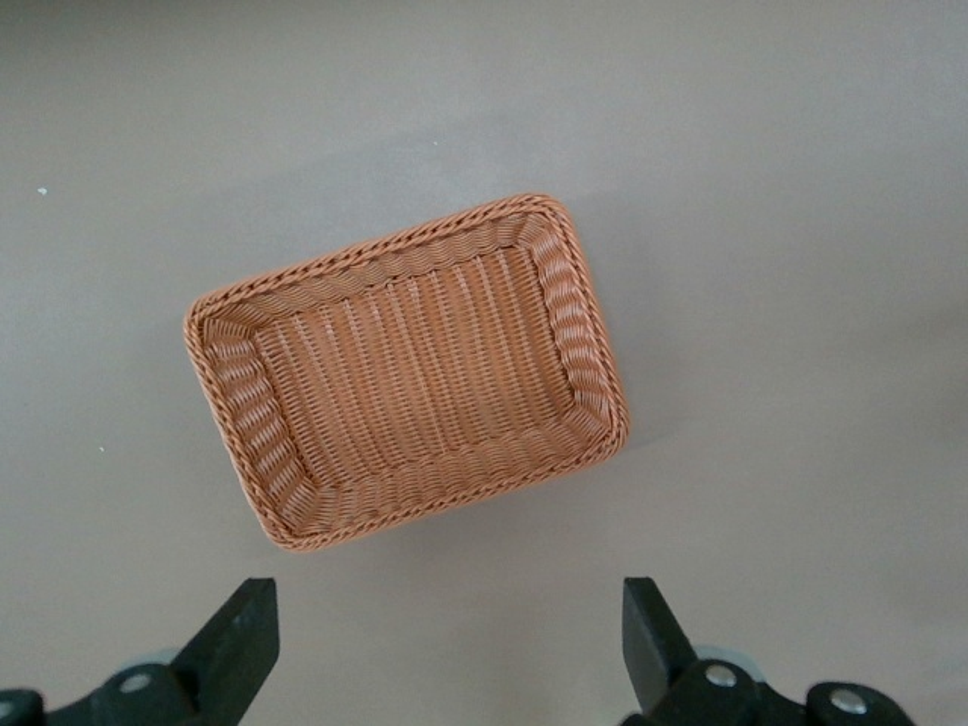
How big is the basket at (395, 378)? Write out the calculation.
Physical size ≈ 33.6 cm
Edges: (221, 432), (600, 316)
Apparent size = √((600 - 221)² + (432 - 316)²) = 396 px
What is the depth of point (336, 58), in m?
0.519
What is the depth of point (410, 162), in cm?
53.6
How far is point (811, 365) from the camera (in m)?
0.582
